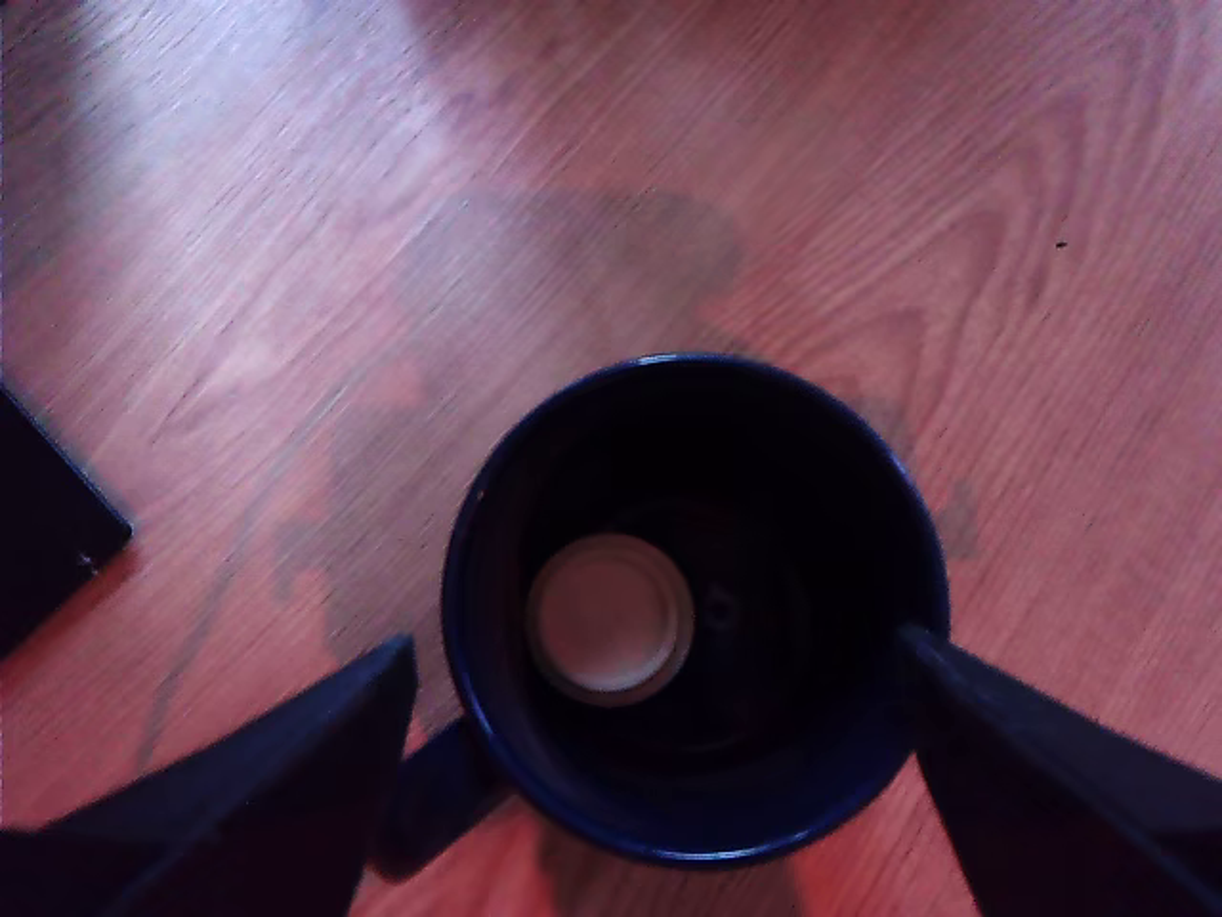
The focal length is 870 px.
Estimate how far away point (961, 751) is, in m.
0.110
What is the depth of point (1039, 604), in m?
0.225
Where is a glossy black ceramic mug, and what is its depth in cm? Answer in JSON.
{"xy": [795, 526], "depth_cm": 20.1}
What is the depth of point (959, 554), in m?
0.229
